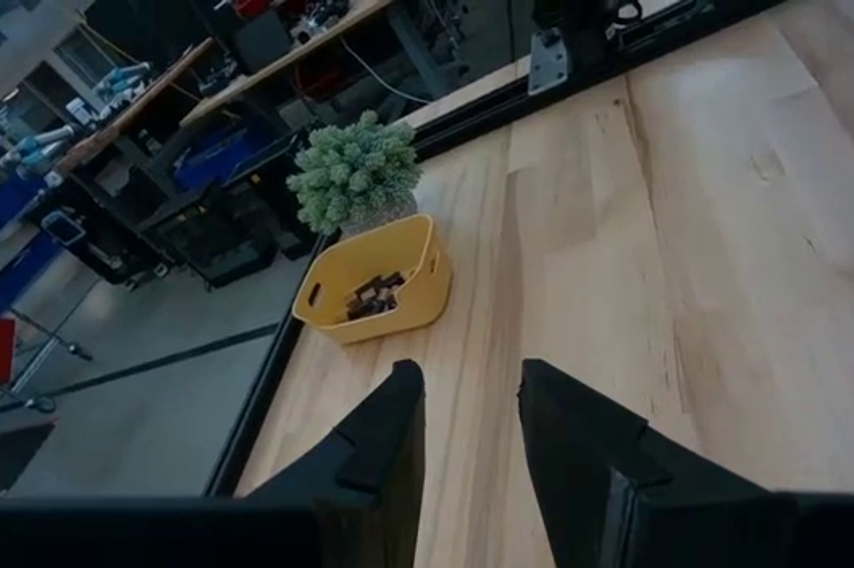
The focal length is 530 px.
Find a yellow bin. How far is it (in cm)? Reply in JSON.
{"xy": [399, 247], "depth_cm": 53.4}
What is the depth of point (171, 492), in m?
1.997
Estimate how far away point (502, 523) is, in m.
0.318
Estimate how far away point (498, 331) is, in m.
0.429
